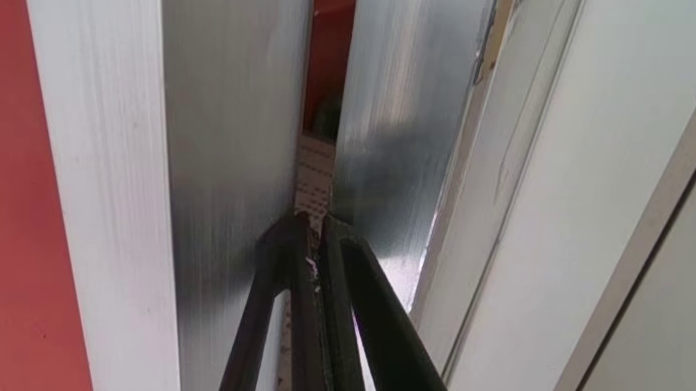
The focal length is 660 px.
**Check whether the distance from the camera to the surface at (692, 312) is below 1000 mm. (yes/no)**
Yes

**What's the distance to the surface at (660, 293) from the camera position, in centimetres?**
79.6 cm

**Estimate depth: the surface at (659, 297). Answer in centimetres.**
79.8 cm

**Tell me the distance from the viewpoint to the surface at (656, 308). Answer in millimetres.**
807 mm

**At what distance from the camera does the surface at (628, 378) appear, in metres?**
0.889 m

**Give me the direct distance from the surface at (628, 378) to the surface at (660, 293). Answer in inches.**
6.1 in

